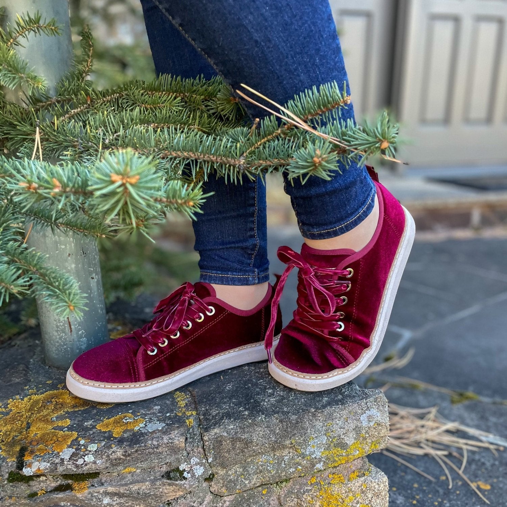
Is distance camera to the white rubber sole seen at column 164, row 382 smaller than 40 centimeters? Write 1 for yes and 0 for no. 0
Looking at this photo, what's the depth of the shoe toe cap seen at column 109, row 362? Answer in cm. 80.7
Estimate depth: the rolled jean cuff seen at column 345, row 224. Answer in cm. 79.2
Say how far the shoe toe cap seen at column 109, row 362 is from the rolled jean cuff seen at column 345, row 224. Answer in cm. 30.8
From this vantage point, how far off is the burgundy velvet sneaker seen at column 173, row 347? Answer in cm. 83.5
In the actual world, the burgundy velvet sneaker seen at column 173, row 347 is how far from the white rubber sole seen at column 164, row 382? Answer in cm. 4.2
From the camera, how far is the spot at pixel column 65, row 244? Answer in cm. 81.8
